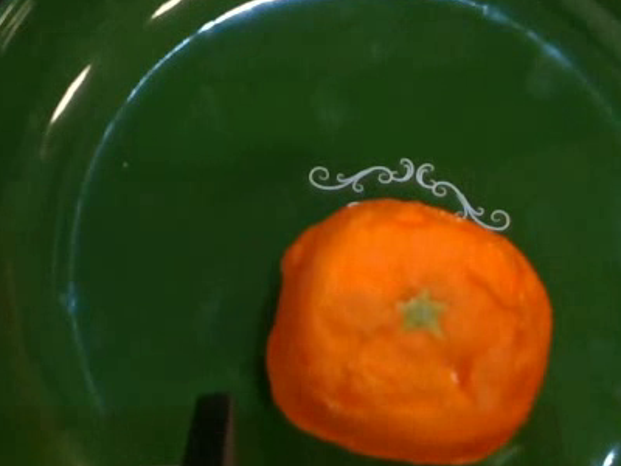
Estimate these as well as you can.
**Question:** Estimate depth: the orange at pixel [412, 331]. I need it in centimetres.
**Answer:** 19.8

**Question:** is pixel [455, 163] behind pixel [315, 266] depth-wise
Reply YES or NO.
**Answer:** YES

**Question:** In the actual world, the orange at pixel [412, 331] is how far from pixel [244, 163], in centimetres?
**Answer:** 7.4

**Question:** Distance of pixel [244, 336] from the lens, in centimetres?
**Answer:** 23.9

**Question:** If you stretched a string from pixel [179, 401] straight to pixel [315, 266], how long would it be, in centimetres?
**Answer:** 5.7

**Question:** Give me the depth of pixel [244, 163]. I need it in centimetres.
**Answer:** 24.7

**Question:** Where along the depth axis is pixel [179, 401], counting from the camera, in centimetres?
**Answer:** 23.4

